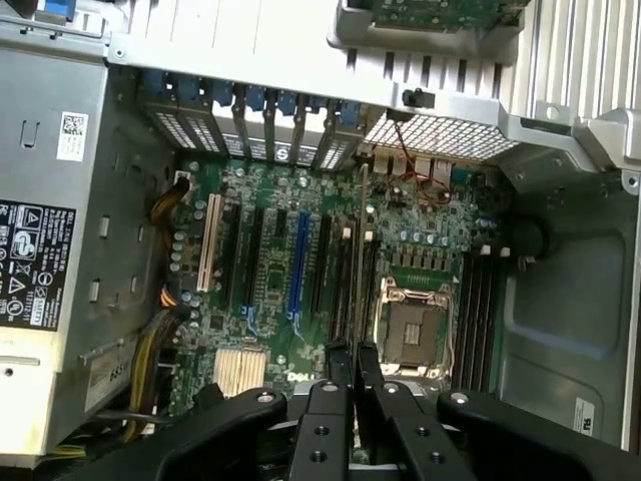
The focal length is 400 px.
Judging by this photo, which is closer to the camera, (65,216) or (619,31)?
(65,216)

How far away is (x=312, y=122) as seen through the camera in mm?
266

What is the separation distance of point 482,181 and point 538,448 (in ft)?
1.080

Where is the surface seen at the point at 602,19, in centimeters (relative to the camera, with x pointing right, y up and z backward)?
(31.3, 25.0, -43.3)

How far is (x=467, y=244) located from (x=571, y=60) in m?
0.242

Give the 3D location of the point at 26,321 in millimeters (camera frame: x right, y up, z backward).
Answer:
(-150, -39, -199)

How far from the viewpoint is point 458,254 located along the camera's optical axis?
15.08 inches

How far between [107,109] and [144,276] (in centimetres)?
14.4

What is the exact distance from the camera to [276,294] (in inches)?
14.20

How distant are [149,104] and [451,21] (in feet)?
0.970

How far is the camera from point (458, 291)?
1.251ft

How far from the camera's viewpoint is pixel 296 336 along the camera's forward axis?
0.360 metres

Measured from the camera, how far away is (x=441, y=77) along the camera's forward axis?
40.5 centimetres

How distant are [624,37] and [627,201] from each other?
30.5 centimetres

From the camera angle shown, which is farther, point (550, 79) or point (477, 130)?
point (550, 79)

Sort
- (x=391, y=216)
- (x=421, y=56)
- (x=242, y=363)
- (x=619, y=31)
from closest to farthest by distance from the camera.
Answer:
(x=242, y=363), (x=391, y=216), (x=421, y=56), (x=619, y=31)

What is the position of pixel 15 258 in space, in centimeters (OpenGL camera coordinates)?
(-15.5, -0.7, -19.9)

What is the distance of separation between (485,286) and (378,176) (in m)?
0.149

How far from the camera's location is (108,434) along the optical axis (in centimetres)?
28.3

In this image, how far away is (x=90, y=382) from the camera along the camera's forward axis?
0.795 ft

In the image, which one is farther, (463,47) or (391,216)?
(463,47)

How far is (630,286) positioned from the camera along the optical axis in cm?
24.3

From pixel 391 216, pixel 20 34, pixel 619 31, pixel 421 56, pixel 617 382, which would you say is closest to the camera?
pixel 20 34
